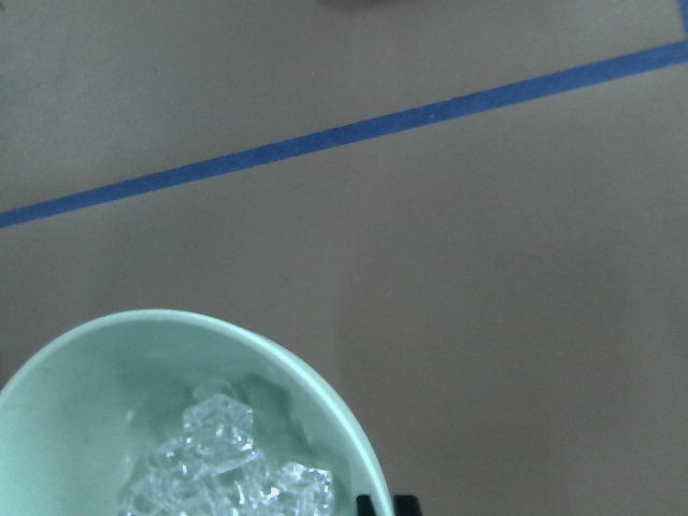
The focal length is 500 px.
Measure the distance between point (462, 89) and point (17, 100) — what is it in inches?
11.19

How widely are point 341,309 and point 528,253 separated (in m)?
0.09

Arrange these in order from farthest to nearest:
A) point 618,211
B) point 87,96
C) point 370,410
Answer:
point 87,96 > point 370,410 > point 618,211

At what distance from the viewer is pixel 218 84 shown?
0.28 metres

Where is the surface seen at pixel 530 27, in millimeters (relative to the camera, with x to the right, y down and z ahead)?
(87, -107, 232)

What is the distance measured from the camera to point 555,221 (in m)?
0.22

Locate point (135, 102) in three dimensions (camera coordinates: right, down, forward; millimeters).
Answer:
(-124, -91, 295)

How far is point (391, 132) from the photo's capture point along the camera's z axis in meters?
0.25

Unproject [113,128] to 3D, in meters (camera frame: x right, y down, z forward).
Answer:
(-0.139, -0.077, 0.298)

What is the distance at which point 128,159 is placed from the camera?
293 mm

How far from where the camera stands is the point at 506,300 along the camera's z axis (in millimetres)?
225

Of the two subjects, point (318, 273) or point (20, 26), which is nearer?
point (318, 273)

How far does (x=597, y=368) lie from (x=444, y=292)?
0.234 feet

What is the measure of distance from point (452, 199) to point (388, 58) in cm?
8.0

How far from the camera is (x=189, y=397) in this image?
0.20 m

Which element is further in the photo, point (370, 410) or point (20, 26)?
point (20, 26)

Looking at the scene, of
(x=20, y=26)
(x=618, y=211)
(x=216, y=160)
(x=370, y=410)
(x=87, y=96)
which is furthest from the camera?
(x=20, y=26)

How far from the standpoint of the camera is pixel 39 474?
19.5 cm

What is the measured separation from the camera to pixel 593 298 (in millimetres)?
214

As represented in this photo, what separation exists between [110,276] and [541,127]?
245mm

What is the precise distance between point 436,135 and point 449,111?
0.044 feet

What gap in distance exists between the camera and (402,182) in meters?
0.24

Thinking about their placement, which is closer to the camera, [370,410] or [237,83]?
[370,410]
